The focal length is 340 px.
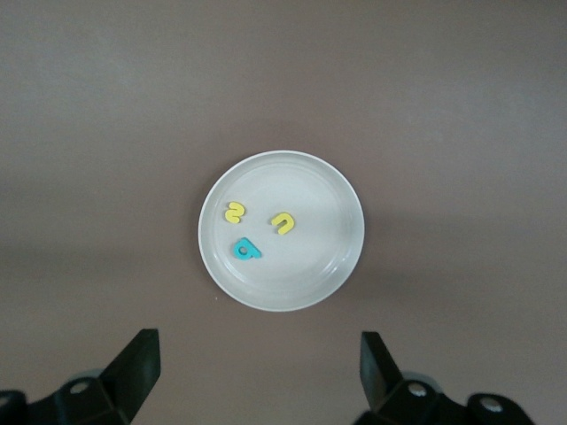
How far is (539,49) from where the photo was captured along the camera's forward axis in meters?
0.414

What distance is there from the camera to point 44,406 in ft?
0.339

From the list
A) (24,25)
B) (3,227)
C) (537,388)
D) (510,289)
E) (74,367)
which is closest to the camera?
(24,25)

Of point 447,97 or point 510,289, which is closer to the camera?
point 447,97

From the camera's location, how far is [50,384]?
17.72 inches

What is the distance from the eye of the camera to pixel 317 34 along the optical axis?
388mm

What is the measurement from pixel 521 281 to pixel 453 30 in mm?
348

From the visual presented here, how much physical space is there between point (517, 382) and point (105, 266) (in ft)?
2.008

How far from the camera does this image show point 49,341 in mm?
437

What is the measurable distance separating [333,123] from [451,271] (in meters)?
0.258

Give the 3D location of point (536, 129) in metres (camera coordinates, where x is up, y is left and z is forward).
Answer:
(0.108, -0.321, 0.434)

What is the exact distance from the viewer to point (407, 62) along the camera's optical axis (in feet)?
1.323

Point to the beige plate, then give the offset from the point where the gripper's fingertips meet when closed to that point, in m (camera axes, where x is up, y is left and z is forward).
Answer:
(328,257), offset (0.004, -0.065, 0.275)

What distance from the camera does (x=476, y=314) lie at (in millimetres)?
483

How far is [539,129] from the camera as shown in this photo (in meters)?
0.435

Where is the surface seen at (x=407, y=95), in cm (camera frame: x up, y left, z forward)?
(14.3, -14.6, 41.1)

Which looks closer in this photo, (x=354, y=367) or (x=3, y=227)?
(x=3, y=227)

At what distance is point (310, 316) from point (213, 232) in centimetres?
17.4
